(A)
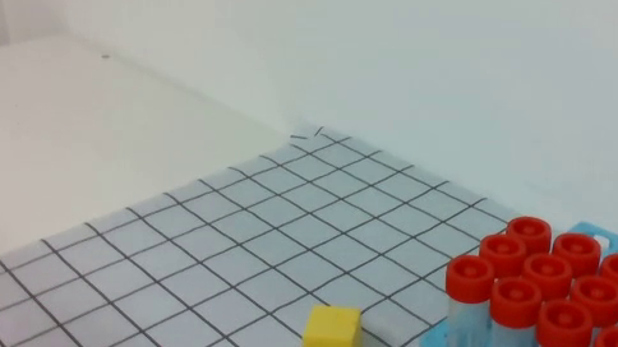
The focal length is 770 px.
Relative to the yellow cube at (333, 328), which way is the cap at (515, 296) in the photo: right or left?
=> Right
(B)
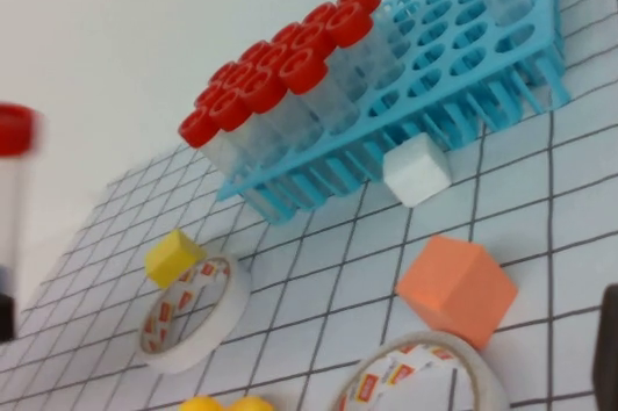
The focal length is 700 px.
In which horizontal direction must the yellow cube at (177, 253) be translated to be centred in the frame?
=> Right
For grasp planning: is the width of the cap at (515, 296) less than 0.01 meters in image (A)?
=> No
